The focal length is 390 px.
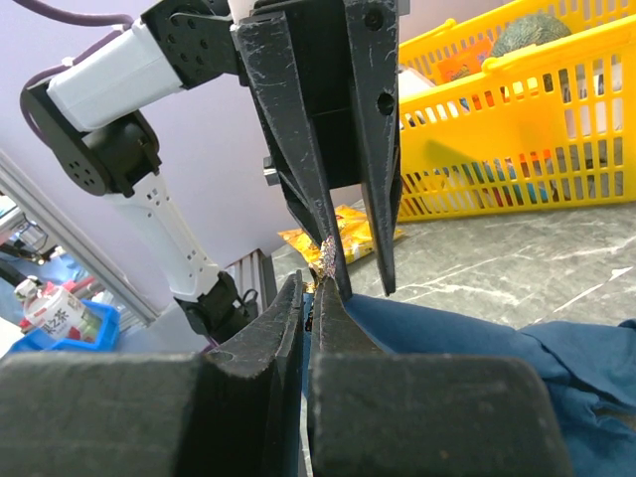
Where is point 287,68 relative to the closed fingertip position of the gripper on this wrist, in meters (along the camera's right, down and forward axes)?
(-0.010, -0.089, 0.014)

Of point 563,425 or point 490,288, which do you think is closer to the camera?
point 563,425

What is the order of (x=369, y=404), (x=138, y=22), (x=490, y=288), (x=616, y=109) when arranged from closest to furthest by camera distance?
(x=369, y=404) < (x=138, y=22) < (x=616, y=109) < (x=490, y=288)

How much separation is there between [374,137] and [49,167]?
0.811 meters

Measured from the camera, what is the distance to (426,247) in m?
0.638

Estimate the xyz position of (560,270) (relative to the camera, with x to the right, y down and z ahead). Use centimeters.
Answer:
(29.0, 4.2, 47.6)

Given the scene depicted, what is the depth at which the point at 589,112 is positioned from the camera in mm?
436

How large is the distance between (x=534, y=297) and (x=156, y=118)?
2.360 feet

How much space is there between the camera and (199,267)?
1.841 ft

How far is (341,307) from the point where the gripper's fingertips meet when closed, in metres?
0.043

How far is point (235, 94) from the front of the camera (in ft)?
2.529

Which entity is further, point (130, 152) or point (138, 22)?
point (130, 152)

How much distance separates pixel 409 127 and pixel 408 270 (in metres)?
0.217

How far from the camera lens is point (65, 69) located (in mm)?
379

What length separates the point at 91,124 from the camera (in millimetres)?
393

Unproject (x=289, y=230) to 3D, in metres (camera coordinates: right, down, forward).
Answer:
(-0.084, -0.015, 0.925)

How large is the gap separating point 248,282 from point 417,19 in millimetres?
647

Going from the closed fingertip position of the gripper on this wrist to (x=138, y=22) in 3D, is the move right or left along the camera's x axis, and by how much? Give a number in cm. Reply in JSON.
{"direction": "left", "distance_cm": 13.2}

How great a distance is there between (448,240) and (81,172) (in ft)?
1.679

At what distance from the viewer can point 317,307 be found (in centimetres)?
10.8

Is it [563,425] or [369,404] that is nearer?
[369,404]

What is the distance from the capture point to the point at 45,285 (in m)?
0.860

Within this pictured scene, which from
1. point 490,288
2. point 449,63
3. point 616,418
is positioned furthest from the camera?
point 449,63

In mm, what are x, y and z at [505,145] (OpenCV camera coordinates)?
(237, -120, 512)

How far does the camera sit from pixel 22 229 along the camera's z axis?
0.922 m

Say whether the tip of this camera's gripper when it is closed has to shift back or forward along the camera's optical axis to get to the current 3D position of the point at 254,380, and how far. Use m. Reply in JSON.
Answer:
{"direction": "back", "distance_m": 0.107}

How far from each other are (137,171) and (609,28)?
51.1cm
